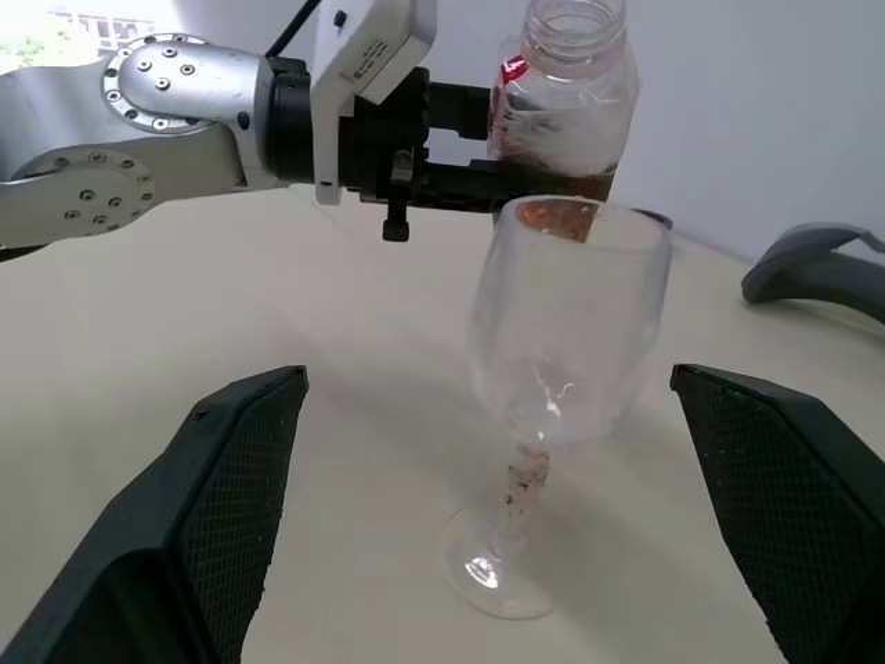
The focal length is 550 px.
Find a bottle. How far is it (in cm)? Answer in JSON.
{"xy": [563, 97], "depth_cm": 20.4}
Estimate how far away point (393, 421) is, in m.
0.34
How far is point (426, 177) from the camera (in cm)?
23.4
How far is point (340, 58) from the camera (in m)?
0.19
